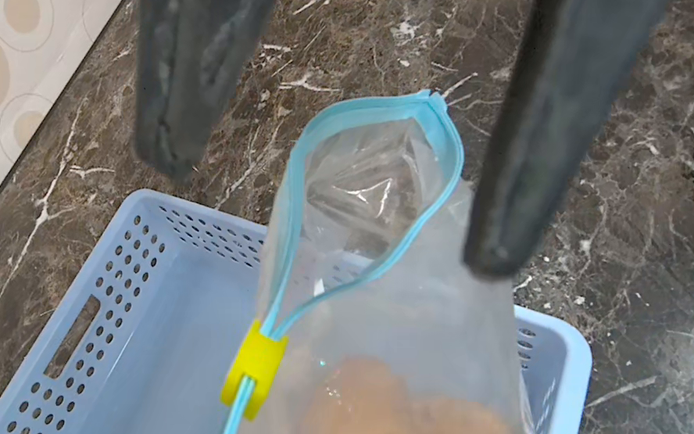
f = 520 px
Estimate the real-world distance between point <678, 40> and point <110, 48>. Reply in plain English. The 3D distance between point <678, 40> and point <110, 48> comes to 0.630 meters.
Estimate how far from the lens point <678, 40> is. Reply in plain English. Point <678, 40> sits 0.510 meters from the camera.
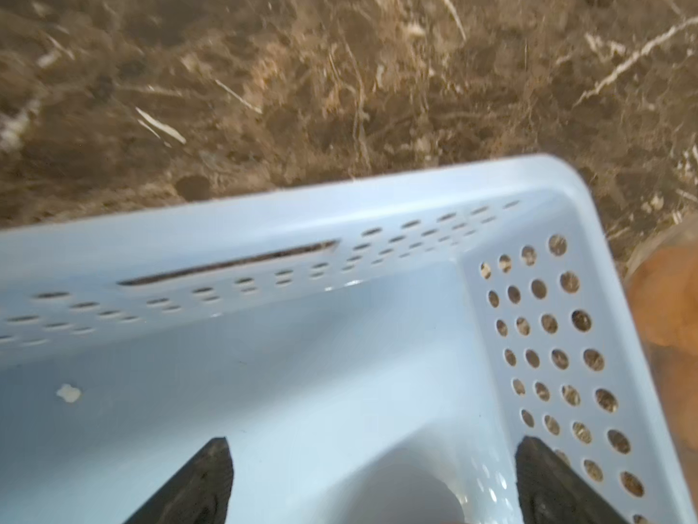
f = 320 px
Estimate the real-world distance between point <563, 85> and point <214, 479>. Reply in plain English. The 3D distance between point <563, 85> and point <214, 479> comes to 0.312 meters.
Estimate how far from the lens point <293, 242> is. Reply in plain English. Point <293, 242> sits 0.099 meters from the camera.
